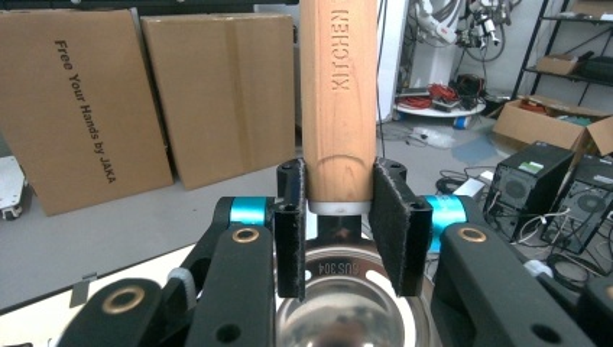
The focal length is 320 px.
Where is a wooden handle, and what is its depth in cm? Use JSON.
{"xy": [337, 93], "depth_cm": 9.9}
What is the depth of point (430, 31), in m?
2.402
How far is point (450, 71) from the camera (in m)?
2.747
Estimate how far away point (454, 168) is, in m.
2.061
